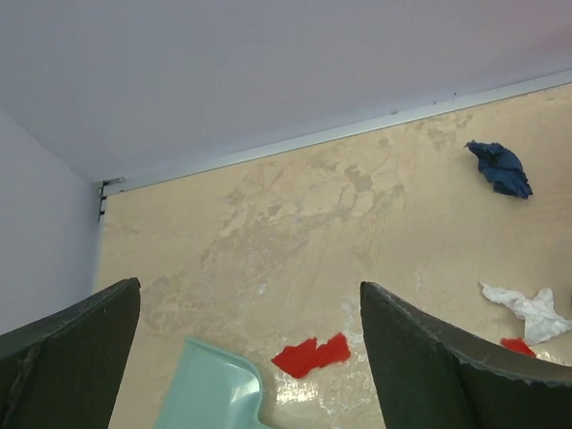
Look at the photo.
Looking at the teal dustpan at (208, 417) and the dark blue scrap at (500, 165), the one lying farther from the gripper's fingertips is the dark blue scrap.
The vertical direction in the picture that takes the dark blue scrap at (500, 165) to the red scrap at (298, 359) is down.
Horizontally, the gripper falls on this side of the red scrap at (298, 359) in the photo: left
